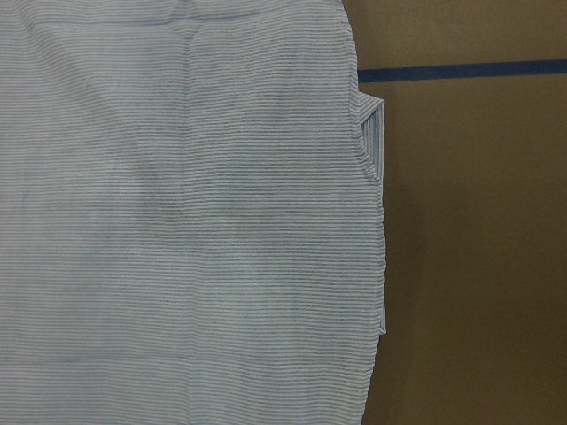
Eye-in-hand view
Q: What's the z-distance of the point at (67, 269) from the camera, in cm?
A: It's 31.7 cm away.
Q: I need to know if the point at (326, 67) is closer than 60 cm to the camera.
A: Yes
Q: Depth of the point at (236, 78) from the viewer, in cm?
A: About 31.1 cm from the camera.
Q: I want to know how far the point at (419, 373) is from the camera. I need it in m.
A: Somewhere near 0.281 m.
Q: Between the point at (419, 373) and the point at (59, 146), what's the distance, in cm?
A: About 32.4 cm, straight-line.
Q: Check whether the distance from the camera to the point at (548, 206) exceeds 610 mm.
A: No
